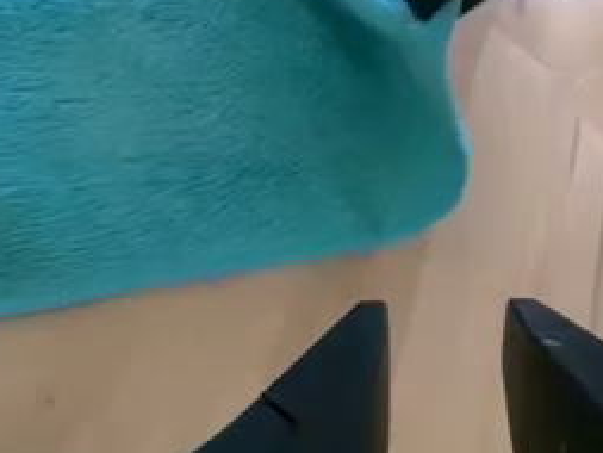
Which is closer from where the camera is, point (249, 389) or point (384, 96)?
point (249, 389)

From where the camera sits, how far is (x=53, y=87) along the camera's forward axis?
0.248 meters

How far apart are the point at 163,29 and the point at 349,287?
0.114 metres

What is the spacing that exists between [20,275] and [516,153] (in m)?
0.229

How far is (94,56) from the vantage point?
0.259m

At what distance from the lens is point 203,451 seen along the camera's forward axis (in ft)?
0.219

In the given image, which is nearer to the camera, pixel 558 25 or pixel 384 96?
pixel 384 96

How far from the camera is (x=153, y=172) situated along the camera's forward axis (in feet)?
0.843

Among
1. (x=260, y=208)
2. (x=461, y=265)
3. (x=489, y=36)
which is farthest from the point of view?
(x=489, y=36)

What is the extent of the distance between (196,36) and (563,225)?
0.193 metres

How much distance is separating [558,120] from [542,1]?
0.073 meters

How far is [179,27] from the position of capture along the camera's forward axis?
0.279 metres

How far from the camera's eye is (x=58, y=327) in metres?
0.229

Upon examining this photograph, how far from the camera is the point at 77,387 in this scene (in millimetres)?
227

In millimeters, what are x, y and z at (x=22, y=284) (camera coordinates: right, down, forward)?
(-78, 16, 226)

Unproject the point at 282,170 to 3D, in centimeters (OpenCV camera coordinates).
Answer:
(-0.6, -2.1, 28.5)

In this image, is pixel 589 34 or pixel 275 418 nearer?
pixel 275 418

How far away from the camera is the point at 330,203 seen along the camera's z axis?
292 mm

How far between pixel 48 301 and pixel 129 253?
0.029 metres

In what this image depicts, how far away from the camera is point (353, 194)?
0.299m

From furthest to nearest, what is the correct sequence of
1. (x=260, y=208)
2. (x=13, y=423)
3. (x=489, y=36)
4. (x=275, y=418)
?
(x=489, y=36) → (x=260, y=208) → (x=13, y=423) → (x=275, y=418)

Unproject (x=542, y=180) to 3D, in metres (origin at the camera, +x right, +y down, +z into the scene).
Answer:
(0.116, -0.022, 0.362)

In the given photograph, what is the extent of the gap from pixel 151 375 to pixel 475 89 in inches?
8.11
